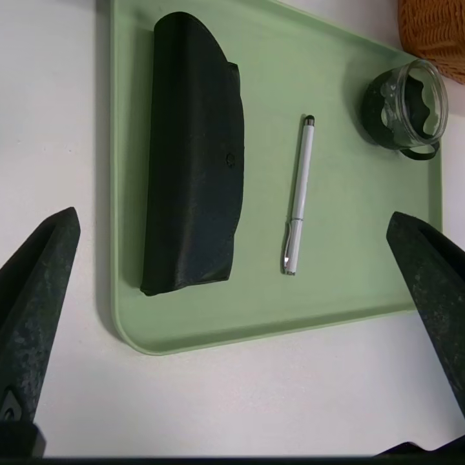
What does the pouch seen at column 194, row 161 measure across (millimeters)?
67mm.
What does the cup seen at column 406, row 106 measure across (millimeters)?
85mm.
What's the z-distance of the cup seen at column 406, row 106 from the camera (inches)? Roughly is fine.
15in.
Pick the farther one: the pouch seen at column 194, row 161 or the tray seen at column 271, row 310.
The tray.
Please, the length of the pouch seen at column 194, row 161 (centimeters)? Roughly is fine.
17cm.
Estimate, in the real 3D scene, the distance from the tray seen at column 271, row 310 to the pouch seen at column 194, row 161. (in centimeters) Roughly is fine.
15cm.
